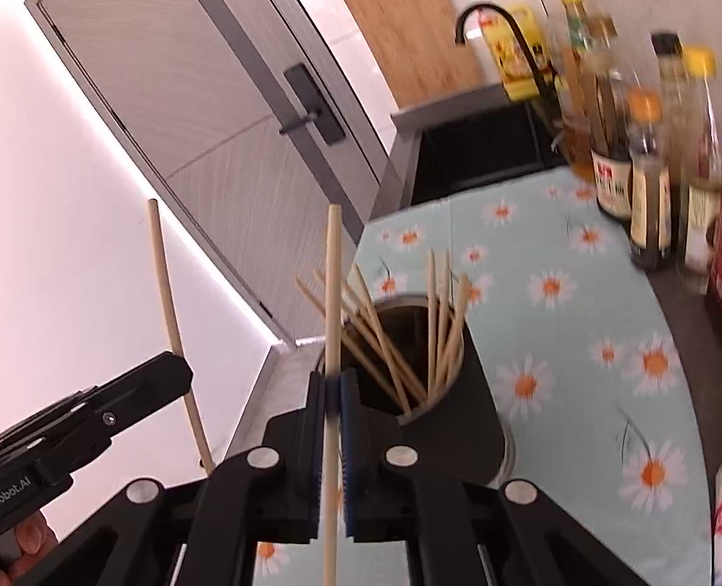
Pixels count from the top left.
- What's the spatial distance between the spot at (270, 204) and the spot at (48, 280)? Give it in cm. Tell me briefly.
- distance from the spot at (270, 204) to the spot at (48, 280) is roughly 87 centimetres
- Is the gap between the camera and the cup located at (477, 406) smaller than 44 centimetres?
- Yes.
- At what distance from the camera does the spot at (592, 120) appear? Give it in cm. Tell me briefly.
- Looking through the camera, the spot at (592, 120) is about 35 centimetres away.
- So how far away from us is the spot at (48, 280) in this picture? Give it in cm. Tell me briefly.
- Relative to the camera, the spot at (48, 280) sits at a depth of 99 centimetres.
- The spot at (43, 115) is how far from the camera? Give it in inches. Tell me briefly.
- From the lens, the spot at (43, 115) is about 38 inches away.
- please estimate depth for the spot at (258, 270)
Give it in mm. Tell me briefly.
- The spot at (258, 270) is at a depth of 1634 millimetres.
